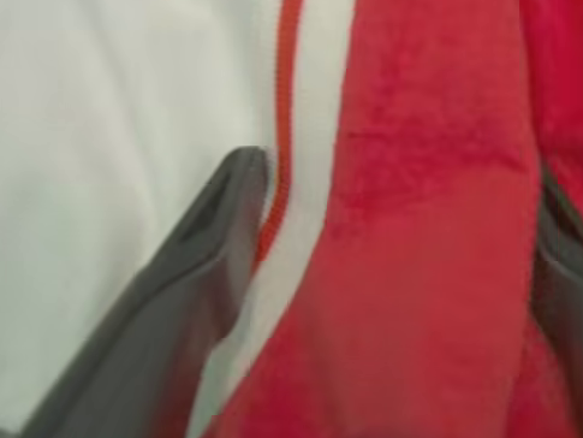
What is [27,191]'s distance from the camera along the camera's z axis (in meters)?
0.10

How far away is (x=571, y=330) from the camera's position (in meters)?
0.07

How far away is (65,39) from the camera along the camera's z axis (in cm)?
11.3

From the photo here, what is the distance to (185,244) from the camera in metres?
0.08

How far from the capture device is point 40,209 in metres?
0.10

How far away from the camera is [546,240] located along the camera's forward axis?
0.08 metres

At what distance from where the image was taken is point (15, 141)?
0.10 meters
